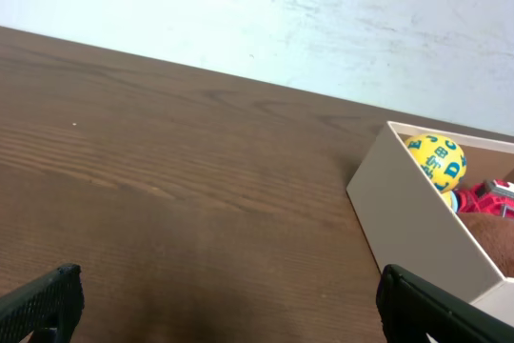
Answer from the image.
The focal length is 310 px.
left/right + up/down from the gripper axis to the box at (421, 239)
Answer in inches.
The alignment correction needed for the box at (421, 239) in the tool frame is 6.3 in to the right and 3.4 in down.
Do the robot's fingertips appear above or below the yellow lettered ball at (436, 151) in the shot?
In the shot, the robot's fingertips are below the yellow lettered ball at (436, 151).
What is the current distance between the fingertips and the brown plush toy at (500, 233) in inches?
10.7 in from the fingertips.
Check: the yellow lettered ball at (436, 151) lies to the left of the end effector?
no
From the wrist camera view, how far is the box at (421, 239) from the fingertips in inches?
The fingertips are 8.8 in from the box at (421, 239).
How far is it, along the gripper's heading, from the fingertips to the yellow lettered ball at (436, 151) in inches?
7.7 in along the approach axis.
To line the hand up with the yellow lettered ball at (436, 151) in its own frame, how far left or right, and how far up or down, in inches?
Aligning the claw with the yellow lettered ball at (436, 151) in the end effector's frame takes 7.8 in to the right and 1.5 in down.
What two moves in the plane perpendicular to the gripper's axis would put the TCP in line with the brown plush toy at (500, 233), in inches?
Aligning the claw with the brown plush toy at (500, 233) in gripper coordinates takes 8.8 in to the right and 3.2 in down.
